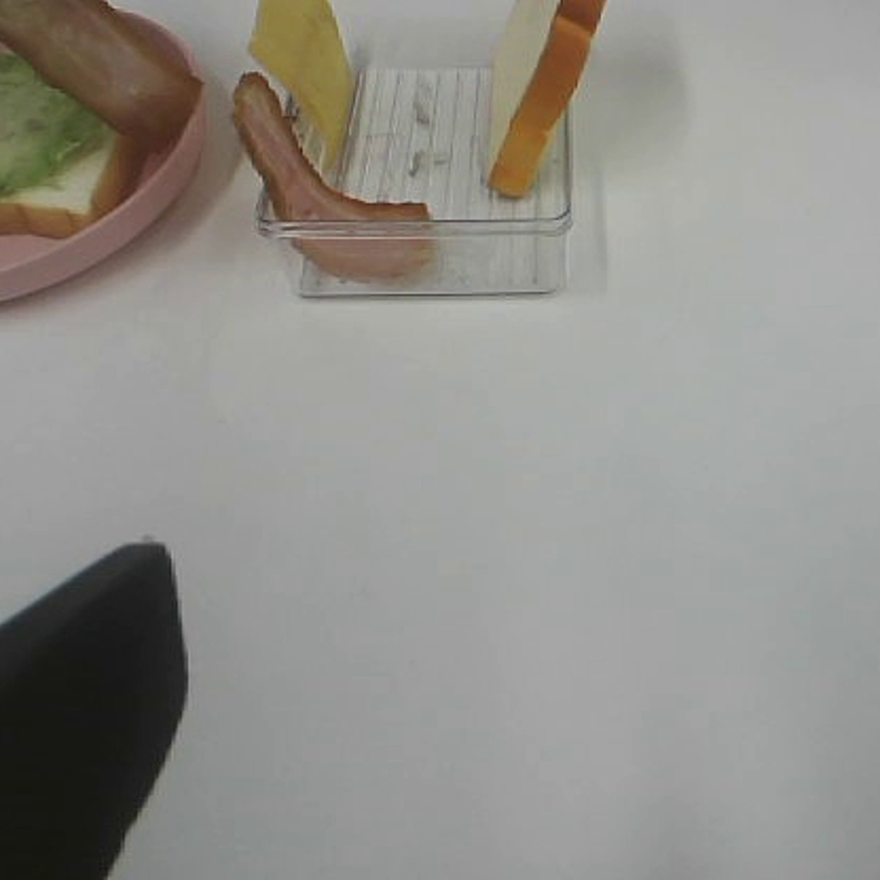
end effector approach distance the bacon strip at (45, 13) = 14.7 inches
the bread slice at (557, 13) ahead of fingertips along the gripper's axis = 14.0 inches
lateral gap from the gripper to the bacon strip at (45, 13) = left 8.5 inches
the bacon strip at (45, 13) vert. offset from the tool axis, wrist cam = up 1.5 inches
